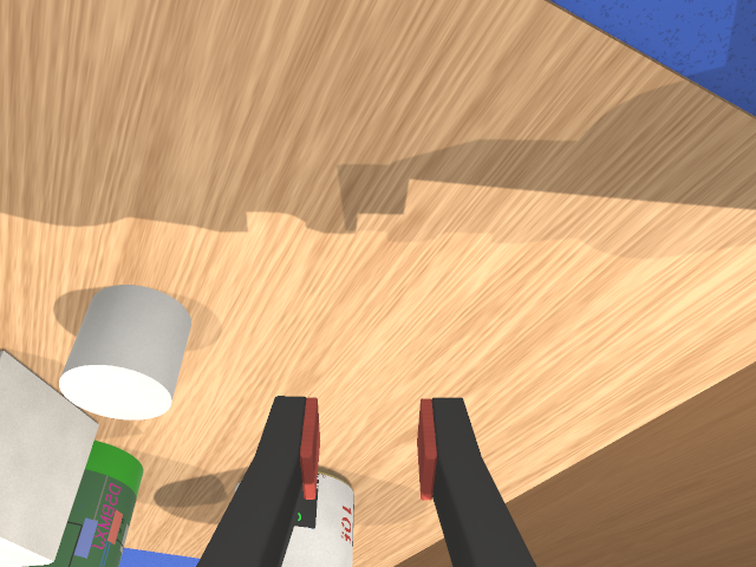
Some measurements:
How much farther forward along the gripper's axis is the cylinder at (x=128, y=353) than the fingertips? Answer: 5 cm
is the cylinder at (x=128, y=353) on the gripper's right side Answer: no
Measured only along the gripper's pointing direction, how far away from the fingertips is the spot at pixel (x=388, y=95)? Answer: 6 cm
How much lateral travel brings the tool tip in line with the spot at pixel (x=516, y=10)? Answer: 3 cm right
